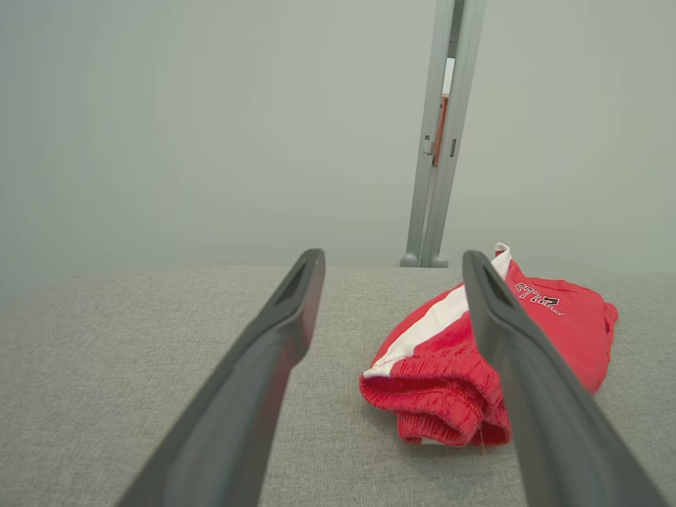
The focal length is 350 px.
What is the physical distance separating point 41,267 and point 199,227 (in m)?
0.36

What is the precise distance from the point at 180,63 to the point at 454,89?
1.593 ft

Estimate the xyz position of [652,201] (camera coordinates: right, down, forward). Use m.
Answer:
(0.736, -0.121, 0.703)

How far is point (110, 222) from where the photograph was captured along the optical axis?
73.5 cm

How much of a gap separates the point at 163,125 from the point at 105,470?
58.9cm

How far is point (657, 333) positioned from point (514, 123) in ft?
1.52

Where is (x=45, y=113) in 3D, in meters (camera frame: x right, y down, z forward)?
(-0.515, -0.247, 0.641)

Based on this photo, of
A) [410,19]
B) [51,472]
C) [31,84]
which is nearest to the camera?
[51,472]

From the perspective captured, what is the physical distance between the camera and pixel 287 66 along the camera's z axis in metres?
0.60

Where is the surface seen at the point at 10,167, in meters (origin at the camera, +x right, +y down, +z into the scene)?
(-0.610, -0.162, 0.685)

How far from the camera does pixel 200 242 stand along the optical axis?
75.5cm

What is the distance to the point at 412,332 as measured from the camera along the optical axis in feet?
0.93

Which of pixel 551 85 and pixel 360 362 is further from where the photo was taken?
pixel 551 85

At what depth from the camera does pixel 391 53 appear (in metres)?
0.59

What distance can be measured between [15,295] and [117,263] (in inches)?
10.02

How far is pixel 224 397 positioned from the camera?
0.212 ft

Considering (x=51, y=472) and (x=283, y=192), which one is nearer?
(x=51, y=472)

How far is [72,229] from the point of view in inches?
29.22

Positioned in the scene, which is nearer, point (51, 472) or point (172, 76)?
point (51, 472)

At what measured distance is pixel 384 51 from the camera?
1.933 feet

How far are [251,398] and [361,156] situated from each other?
2.125 feet

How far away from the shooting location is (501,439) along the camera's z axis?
0.713 feet

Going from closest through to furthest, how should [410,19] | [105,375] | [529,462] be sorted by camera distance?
[529,462] → [105,375] → [410,19]
